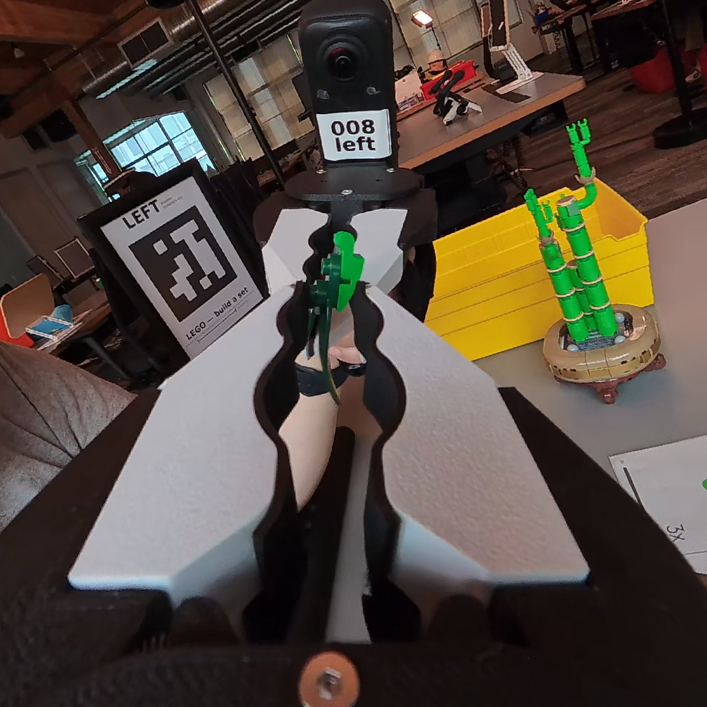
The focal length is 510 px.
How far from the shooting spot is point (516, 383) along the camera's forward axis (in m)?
0.56

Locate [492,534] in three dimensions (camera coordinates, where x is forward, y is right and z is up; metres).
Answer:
(0.071, 0.018, -0.024)

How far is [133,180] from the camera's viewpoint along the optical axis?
3.35 metres

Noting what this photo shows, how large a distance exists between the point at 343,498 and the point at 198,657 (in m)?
0.48

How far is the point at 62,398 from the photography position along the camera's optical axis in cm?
41.3

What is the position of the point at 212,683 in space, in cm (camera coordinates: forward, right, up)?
(5.2, -1.4, -3.2)

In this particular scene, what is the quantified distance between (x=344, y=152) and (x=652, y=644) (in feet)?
0.90

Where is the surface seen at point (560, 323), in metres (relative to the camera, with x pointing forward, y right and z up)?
(0.521, 0.206, 0.033)

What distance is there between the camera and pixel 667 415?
43.7 centimetres

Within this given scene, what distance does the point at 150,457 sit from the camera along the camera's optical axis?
80 millimetres

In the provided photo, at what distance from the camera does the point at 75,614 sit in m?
0.06

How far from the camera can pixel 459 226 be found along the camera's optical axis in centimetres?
217.8

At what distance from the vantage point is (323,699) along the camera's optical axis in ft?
0.18

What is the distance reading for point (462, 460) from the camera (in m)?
0.08
